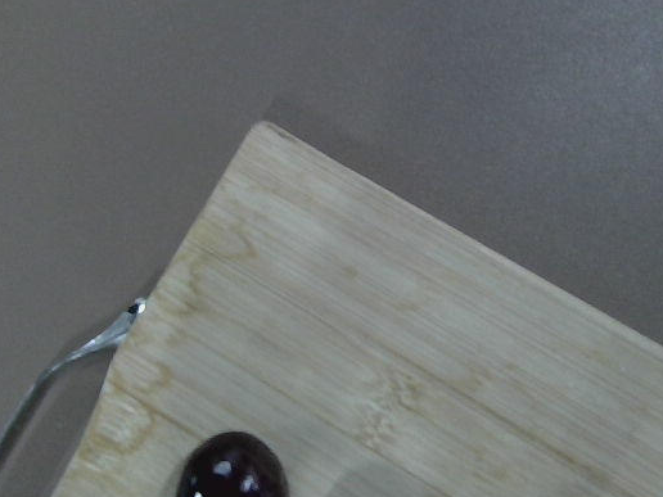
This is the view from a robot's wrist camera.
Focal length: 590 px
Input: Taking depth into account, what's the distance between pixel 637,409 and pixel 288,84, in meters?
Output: 0.138
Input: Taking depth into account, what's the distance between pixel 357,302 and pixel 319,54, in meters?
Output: 0.082
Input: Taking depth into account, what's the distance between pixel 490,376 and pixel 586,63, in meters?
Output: 0.102
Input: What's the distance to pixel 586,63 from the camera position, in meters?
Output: 0.185
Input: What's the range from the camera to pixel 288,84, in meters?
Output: 0.189
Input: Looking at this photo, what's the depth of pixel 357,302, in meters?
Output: 0.163
